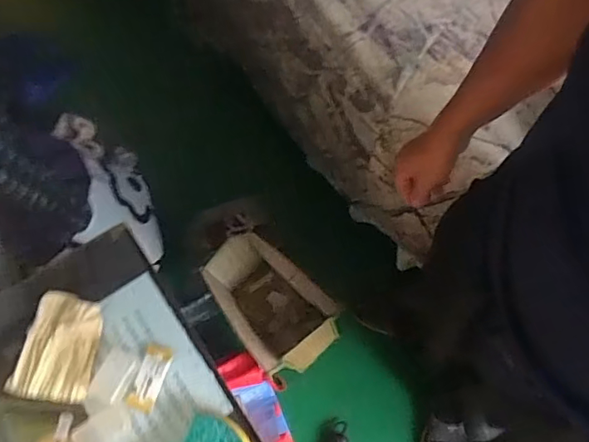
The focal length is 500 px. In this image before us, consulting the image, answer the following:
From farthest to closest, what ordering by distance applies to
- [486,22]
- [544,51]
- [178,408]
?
[486,22], [178,408], [544,51]

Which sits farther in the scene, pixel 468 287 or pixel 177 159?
pixel 177 159

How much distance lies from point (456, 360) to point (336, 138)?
683 mm

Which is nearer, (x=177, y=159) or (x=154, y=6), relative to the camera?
(x=154, y=6)

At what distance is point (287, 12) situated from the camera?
1089 millimetres

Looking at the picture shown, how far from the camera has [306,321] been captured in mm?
1392

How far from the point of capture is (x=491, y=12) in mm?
960

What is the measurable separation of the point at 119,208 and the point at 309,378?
67.9cm

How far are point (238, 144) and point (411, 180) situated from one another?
1.479m

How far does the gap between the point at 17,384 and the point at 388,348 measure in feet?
3.153

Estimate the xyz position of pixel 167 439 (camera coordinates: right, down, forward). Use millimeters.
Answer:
(-149, 258, 601)

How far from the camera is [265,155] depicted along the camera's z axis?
7.074 ft

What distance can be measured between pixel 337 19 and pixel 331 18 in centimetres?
1.5

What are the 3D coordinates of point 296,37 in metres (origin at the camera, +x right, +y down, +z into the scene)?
(0.006, -0.399, 1.097)

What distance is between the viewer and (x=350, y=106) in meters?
1.037

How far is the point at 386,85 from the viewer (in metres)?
0.961

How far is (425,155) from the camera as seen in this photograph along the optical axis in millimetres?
627

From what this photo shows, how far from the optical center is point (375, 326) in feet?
4.524

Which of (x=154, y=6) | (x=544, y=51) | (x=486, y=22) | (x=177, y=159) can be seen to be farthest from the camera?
(x=177, y=159)

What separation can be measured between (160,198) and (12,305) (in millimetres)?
1378

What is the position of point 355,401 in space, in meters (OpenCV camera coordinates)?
(0.165, 0.483, 1.337)

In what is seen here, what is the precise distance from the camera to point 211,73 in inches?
71.16

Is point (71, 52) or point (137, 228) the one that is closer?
point (137, 228)
